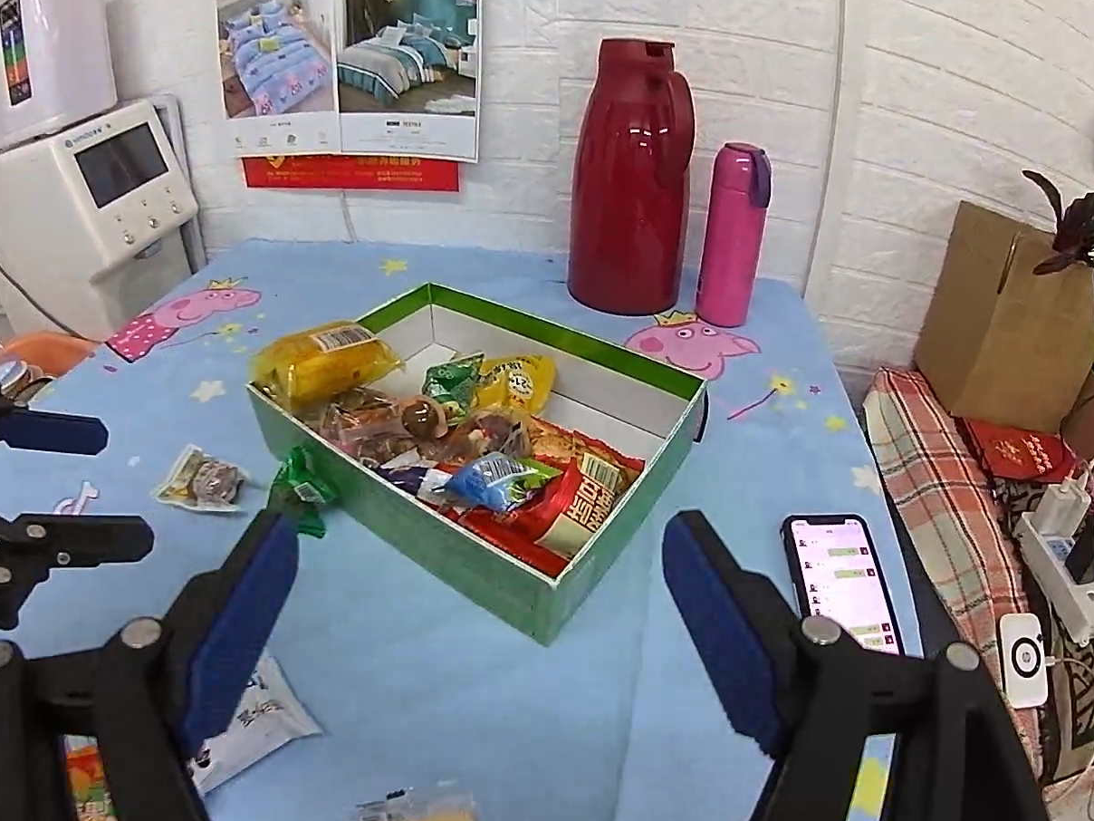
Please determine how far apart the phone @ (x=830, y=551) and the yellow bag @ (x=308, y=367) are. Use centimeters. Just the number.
39.4
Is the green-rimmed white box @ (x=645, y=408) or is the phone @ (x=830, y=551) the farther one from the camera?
green-rimmed white box
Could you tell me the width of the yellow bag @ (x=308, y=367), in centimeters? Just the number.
5.2
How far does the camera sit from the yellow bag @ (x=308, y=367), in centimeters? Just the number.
38.7
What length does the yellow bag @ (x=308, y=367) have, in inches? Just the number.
4.1
